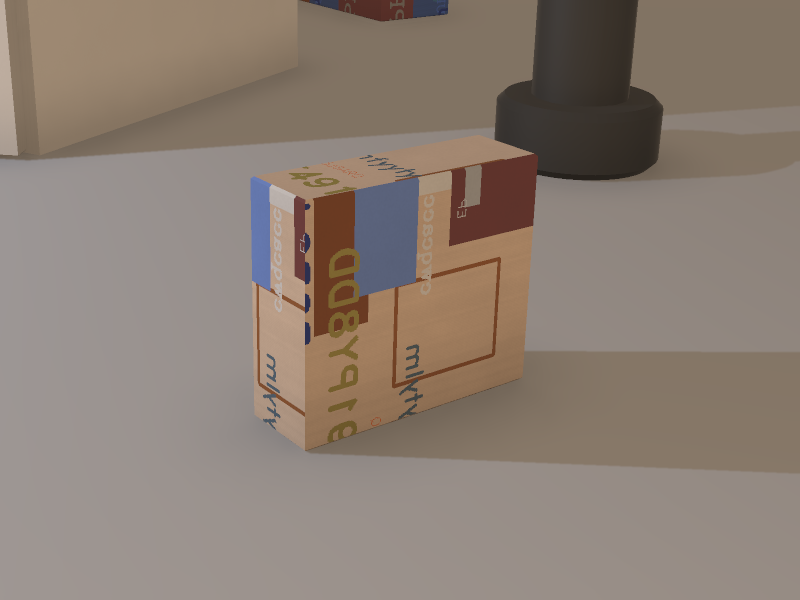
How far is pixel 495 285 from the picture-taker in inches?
16.28

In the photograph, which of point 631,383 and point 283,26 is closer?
point 631,383

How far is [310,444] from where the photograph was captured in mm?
385

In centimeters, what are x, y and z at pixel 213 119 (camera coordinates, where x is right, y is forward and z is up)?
(-10.9, 74.9, 10.6)

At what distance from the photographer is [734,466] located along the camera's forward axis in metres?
0.39

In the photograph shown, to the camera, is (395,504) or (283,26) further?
(283,26)

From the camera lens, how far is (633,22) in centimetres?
65.3

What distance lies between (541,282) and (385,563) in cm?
21.2

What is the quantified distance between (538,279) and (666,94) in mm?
362

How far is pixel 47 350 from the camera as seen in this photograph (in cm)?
44.8

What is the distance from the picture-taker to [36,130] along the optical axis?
0.67 m

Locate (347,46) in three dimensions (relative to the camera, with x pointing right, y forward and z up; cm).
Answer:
(-3.9, 96.1, 19.0)

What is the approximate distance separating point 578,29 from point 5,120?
0.964 feet

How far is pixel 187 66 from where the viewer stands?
77.3 centimetres

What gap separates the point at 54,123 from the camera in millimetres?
676

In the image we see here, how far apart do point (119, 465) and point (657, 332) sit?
208 millimetres

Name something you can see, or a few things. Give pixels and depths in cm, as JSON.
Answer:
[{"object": "box", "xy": [388, 284], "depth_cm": 38.4}]

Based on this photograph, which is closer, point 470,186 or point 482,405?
point 470,186
